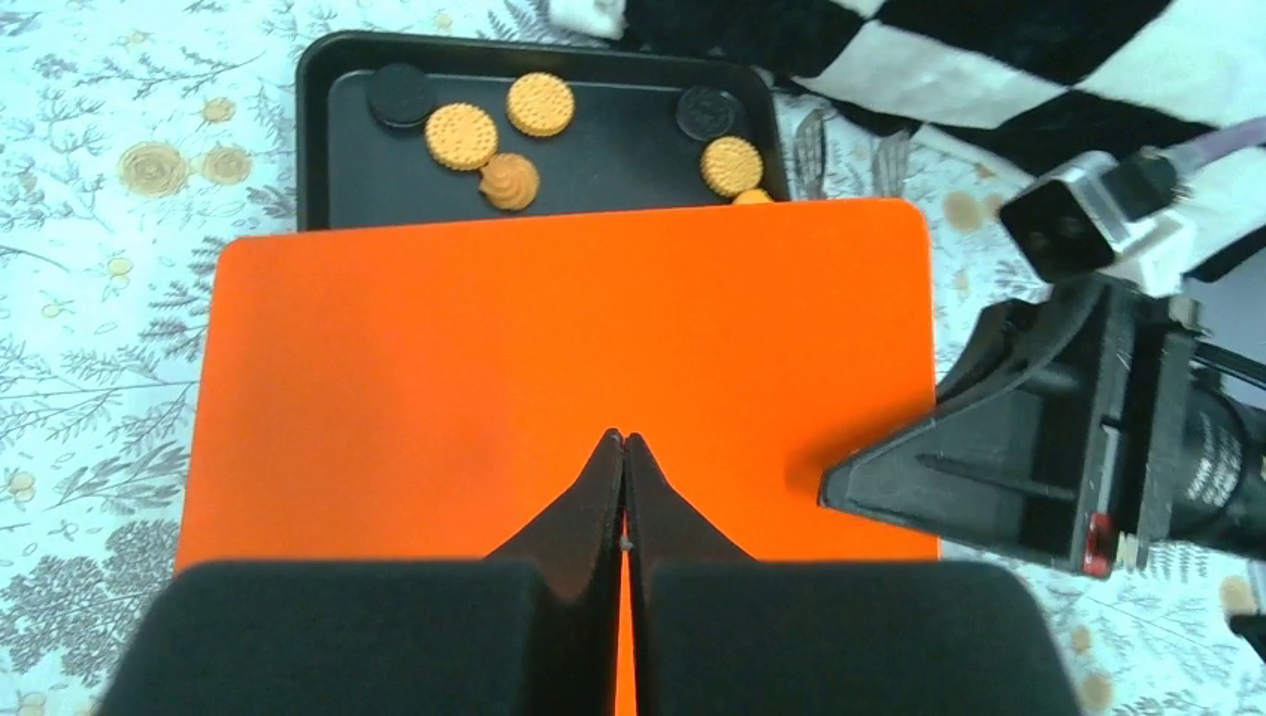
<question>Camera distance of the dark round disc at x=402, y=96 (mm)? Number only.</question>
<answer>444</answer>
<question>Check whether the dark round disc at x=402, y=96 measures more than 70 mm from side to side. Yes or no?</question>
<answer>no</answer>
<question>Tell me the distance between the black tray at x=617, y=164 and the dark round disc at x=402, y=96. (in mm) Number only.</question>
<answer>158</answer>
